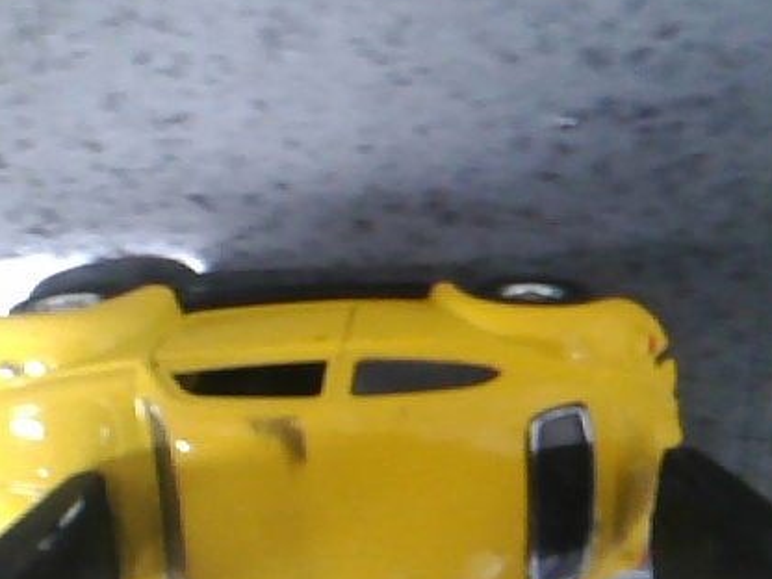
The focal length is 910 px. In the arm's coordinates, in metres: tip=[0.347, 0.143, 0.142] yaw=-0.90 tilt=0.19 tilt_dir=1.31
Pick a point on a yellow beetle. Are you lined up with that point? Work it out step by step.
Yellow beetle: pixel (347, 464)
Going straight down, the gripper lands at: (399, 531)
Error right in the picture ≈ -0.006 m
Error up in the picture ≈ 0.012 m
Picture right, in the arm's axes = (cos(yaw), sin(yaw)) = (cos(-0.90), sin(-0.90)) = (0.622, -0.783)
Picture up, in the arm's axes = (-sin(yaw), cos(yaw)) = (0.783, 0.622)
Move = error right × picture right + error up × picture up = -0.006 × (0.622, -0.783) + 0.012 × (0.783, 0.622) = (0.006, 0.012) m
Target = tip + move = (0.347, 0.143) + (0.006, 0.012) = (0.353, 0.155) m
Length of the move = √(0.006² + 0.012²) = 0.013 m
Lined up (within 0.02 m)? 0.013 < 0.02, so yes
